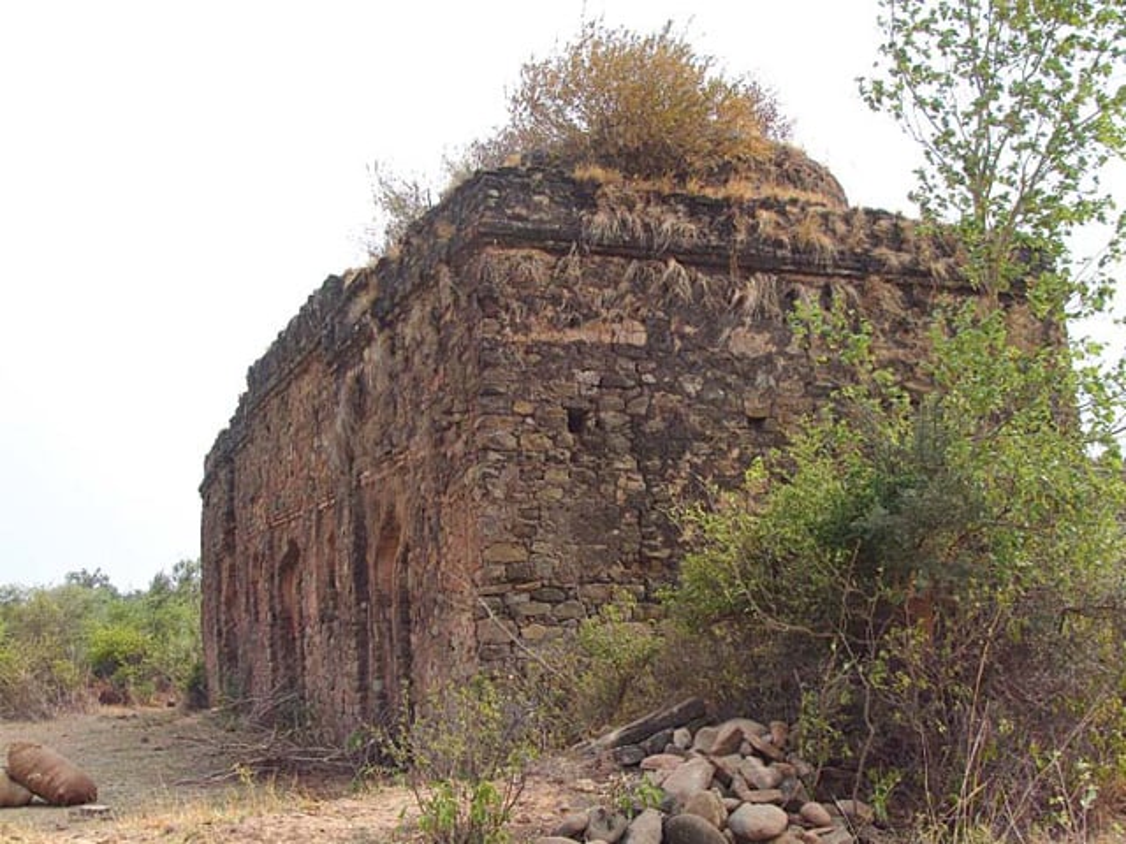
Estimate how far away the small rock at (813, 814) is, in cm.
640.0
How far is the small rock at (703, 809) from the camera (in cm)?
621.9
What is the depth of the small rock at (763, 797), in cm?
645.7
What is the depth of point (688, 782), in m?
6.50
